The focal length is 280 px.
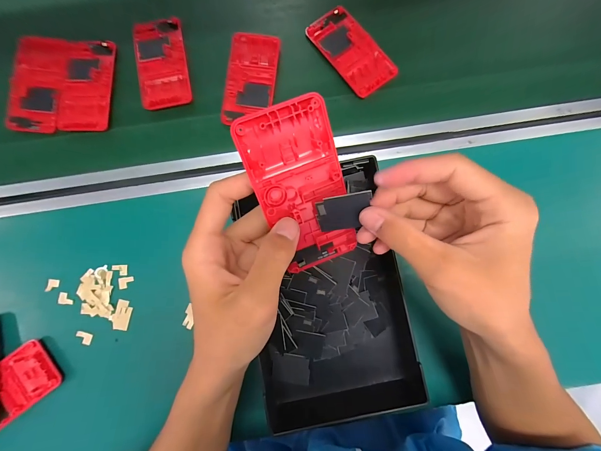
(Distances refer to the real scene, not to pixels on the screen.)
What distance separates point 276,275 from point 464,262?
0.114m

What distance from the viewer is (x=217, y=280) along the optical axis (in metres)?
0.185

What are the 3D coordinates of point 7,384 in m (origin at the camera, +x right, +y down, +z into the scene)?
(-0.331, 0.180, 0.320)

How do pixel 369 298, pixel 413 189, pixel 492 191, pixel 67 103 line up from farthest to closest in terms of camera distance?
pixel 67 103, pixel 369 298, pixel 413 189, pixel 492 191

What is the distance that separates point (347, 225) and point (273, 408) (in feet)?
0.783

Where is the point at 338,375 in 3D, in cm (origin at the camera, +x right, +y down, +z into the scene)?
(4.5, 17.9, 33.8)

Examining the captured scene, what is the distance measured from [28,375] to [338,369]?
1.176 feet

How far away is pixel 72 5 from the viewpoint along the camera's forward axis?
1.794 ft

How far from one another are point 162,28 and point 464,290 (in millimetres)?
454

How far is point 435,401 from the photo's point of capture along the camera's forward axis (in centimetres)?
33.3

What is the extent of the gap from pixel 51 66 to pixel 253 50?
0.261 metres

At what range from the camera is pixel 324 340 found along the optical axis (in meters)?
0.319

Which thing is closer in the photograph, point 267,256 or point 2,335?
point 267,256

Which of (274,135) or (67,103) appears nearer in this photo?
(274,135)

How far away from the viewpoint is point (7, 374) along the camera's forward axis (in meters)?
0.321

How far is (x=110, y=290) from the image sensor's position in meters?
0.336

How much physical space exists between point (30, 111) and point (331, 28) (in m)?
0.397

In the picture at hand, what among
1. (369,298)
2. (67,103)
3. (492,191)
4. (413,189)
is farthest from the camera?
(67,103)

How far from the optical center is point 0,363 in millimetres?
320

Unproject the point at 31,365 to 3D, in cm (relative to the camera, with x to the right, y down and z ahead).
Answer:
(-31.3, 16.3, 33.0)

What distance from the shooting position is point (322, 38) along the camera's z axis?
1.200 feet

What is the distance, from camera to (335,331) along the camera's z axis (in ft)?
1.033

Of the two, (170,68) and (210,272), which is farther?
(170,68)
